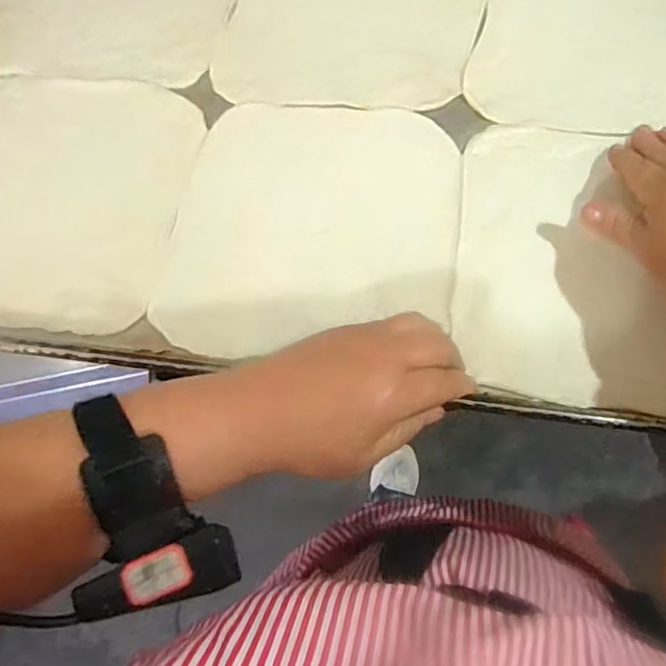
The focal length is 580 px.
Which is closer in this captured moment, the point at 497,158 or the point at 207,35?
the point at 497,158

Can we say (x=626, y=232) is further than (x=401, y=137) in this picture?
No

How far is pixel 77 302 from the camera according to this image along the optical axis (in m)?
0.414

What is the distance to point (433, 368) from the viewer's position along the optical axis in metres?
0.315

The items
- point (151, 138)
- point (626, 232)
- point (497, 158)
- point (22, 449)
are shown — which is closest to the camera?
point (22, 449)

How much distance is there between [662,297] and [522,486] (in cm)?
99.5

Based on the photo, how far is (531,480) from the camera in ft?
4.119

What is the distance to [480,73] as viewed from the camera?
413 mm

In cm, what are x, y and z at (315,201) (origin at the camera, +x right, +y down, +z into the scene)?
(-0.8, -9.0, 39.7)

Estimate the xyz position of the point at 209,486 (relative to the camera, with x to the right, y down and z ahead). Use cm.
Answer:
(-5.6, 7.3, 29.4)

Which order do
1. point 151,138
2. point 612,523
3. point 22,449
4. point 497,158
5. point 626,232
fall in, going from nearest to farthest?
1. point 22,449
2. point 626,232
3. point 497,158
4. point 151,138
5. point 612,523

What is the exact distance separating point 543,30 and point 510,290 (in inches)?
8.33

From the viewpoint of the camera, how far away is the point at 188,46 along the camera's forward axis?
0.450 meters

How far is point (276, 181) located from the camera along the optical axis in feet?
1.325

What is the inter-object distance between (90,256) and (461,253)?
0.831 ft

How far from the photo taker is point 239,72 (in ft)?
1.442

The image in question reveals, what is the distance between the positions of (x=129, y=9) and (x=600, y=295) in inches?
16.22

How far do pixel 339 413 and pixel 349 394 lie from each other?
1.1cm

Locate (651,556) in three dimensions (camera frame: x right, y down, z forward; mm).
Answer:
(690, 478, 1191)

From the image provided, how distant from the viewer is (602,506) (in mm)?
1230

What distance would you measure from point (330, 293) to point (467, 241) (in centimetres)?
9.9

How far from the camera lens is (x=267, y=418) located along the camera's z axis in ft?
0.961

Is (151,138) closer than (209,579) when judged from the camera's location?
No
